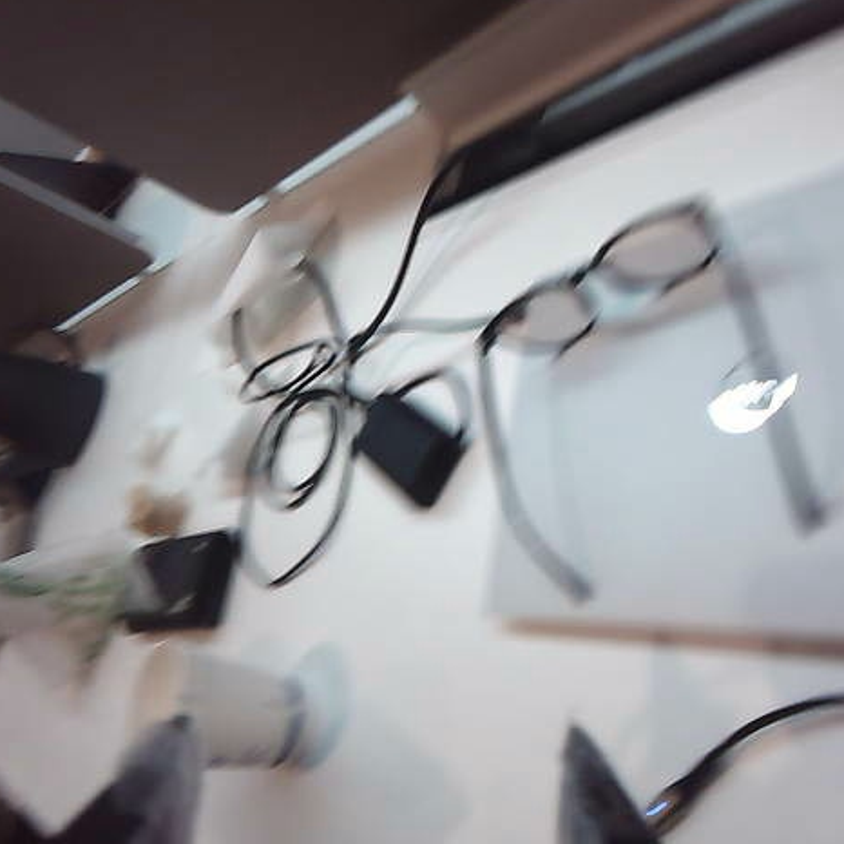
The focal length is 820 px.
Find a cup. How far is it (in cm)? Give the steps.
Pixel: (245, 709)
Endpoints: (135, 682), (299, 736)
Size in the image = sqrt((299 - 135)^2 + (736 - 682)^2) = 173 px
Physical size: about 10.8 cm
Depth = focal length * physical size / size in the image = 820 * 10.8 / 173 = 51.2 cm
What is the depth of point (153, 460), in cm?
93.3
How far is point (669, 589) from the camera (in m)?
0.34
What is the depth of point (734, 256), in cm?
38.1
